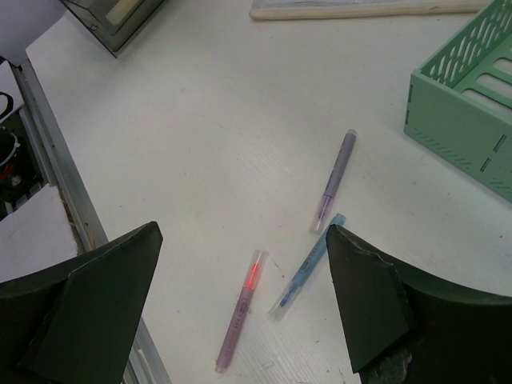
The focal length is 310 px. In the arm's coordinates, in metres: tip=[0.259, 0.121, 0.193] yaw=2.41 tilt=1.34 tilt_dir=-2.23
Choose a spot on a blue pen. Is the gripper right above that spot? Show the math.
Blue pen: at (294, 287)
Spot straight below the gripper: (306, 288)
Error right in the image ≈ -0.011 m
Error up in the image ≈ 0.001 m
Image right, in the arm's axes = (cos(yaw), sin(yaw)) = (cos(2.41), sin(2.41)) = (-0.744, 0.668)
Image up, in the arm's axes = (-sin(yaw), cos(yaw)) = (-0.668, -0.744)
Move = error right × image right + error up × image up = -0.011 × (-0.744, 0.668) + 0.001 × (-0.668, -0.744) = (0.008, -0.008) m
New position = tip + move = (0.259, 0.121) + (0.008, -0.008) = (0.267, 0.113) m
Length of the move = √(0.008² + (-0.008)²) = 0.011 m
Lined up (within 0.02 m)? 0.011 < 0.02, so yes
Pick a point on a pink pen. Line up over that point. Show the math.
Pink pen: at (225, 358)
Spot straight below the gripper: (306, 288)
Error right in the image ≈ -0.080 m
Error up in the image ≈ -0.061 m
Image right, in the arm's axes = (cos(yaw), sin(yaw)) = (cos(2.41), sin(2.41)) = (-0.744, 0.668)
Image up, in the arm's axes = (-sin(yaw), cos(yaw)) = (-0.668, -0.744)
Move = error right × image right + error up × image up = -0.080 × (-0.744, 0.668) + (-0.061) × (-0.668, -0.744) = (0.100, -0.008) m
New position = tip + move = (0.259, 0.121) + (0.100, -0.008) = (0.359, 0.113) m
Length of the move = √(0.100² + (-0.008)²) = 0.100 m
Already lined up (within 0.02 m)? 0.100 ≥ 0.02, so no
